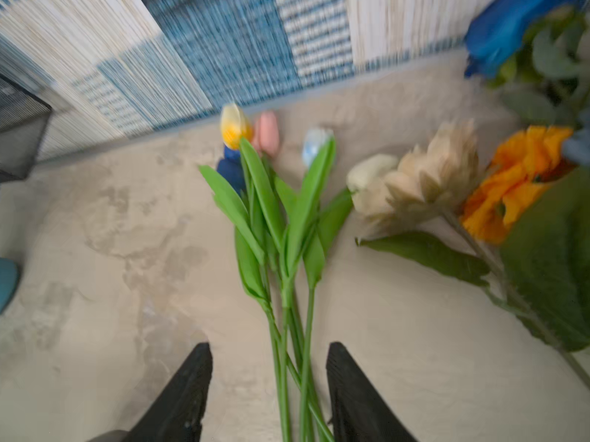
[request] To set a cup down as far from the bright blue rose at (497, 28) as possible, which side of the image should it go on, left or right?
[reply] left
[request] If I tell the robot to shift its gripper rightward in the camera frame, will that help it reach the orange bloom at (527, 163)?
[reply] yes
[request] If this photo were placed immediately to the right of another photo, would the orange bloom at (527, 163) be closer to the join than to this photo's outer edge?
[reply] no
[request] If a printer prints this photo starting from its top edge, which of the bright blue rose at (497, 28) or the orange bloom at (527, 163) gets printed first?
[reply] the bright blue rose
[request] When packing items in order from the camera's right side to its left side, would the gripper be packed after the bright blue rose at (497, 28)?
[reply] yes
